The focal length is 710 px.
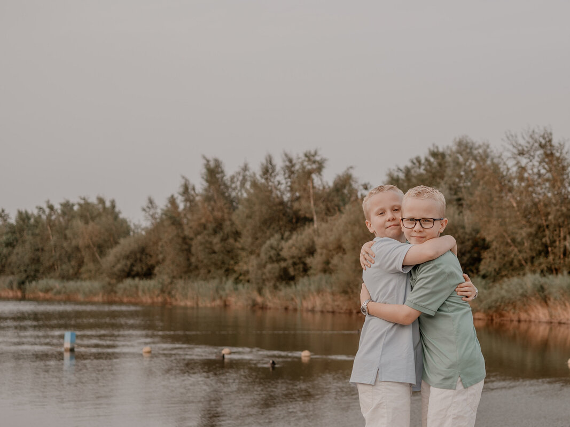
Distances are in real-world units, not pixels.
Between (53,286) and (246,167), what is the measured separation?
19677 mm

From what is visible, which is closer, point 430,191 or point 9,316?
point 430,191

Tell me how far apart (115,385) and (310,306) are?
2432cm

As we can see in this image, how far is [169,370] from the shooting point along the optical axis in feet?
50.3

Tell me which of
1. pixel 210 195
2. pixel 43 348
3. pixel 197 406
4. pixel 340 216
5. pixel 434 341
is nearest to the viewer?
pixel 434 341

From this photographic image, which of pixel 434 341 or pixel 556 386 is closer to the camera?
pixel 434 341

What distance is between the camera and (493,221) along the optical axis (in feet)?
99.0

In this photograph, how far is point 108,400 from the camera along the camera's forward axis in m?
11.8

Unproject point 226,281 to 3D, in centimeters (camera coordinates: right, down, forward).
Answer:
(-409, 474, 4951)

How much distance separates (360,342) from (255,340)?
17982 millimetres

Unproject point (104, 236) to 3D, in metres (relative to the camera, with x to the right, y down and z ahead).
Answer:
(-17.42, 2.20, 68.91)

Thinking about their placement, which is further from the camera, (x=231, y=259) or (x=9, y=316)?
(x=231, y=259)

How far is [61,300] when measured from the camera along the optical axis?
179 feet

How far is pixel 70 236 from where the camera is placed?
72.2 metres

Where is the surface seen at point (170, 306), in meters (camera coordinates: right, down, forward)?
(-7.31, 5.93, 45.30)

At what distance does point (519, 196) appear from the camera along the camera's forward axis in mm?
29638

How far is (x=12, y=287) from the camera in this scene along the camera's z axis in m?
63.3

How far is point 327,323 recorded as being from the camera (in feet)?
91.7

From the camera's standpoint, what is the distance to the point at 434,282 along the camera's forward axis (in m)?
3.63

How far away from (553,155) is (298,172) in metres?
21.8

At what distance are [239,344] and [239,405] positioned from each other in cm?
924

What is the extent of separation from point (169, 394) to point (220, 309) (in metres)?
28.2

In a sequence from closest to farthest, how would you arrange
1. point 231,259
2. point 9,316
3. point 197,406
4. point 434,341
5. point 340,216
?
point 434,341, point 197,406, point 9,316, point 340,216, point 231,259
